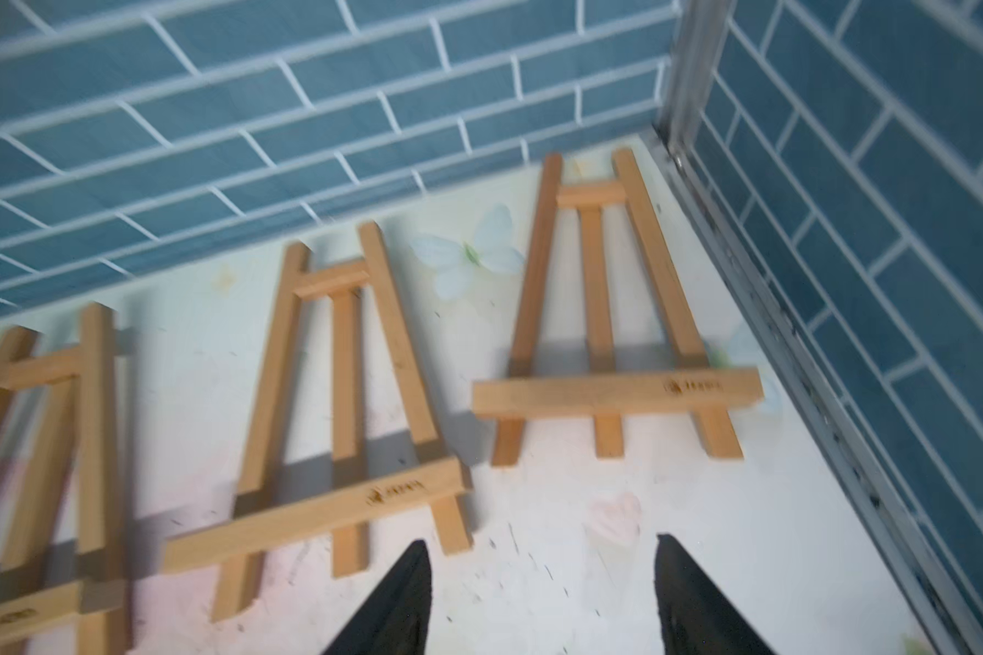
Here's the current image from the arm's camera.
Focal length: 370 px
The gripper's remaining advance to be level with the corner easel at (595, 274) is 10 inches.
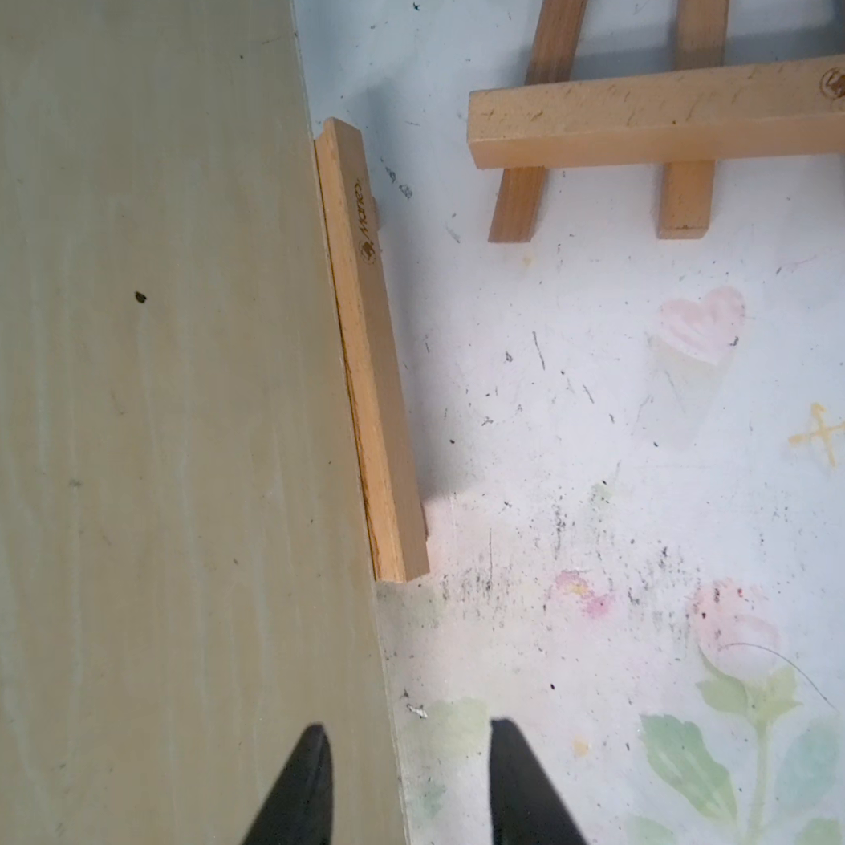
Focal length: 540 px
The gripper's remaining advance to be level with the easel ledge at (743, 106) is 7 inches.
